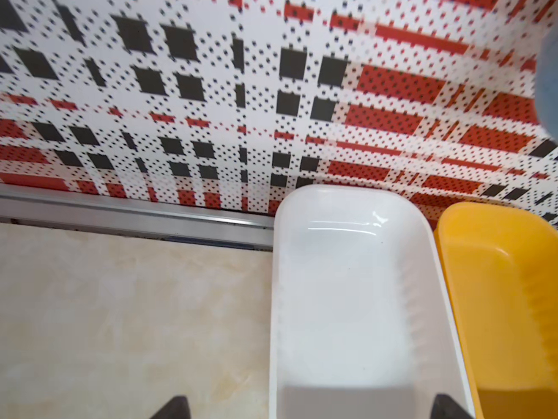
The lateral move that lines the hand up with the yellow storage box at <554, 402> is 26.7 cm right.
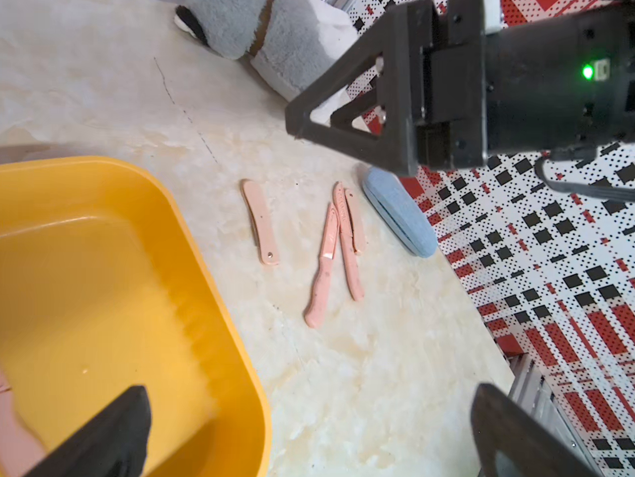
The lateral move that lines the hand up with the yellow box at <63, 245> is 18.9 cm left.
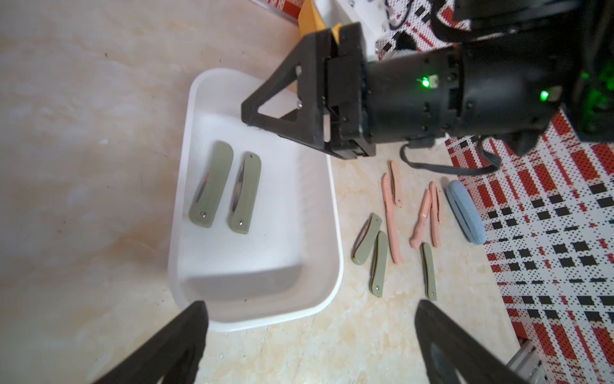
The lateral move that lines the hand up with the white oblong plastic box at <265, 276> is 5.1 cm left.
